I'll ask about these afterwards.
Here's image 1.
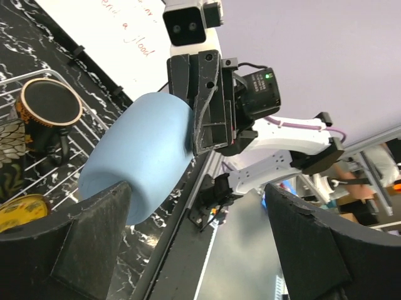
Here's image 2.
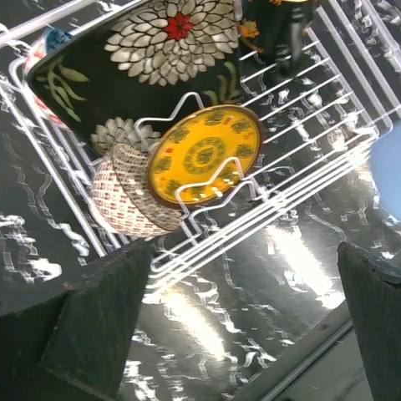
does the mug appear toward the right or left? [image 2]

right

